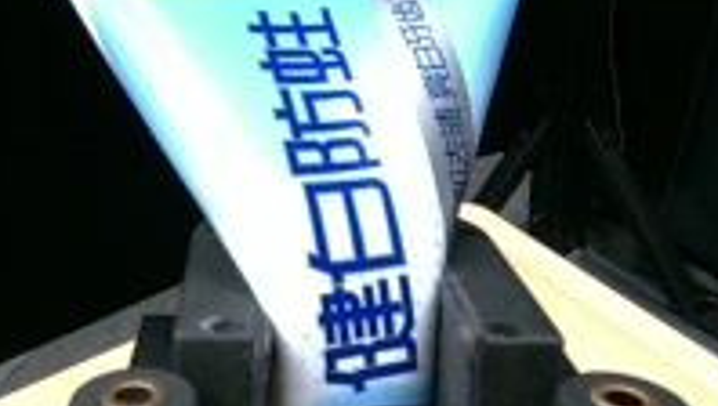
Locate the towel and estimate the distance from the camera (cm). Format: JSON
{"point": null, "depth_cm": null}
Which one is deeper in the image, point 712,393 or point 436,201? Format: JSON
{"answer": "point 712,393"}
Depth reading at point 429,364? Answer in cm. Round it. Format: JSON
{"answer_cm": 8}
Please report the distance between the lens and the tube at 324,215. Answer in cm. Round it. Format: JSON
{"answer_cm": 8}
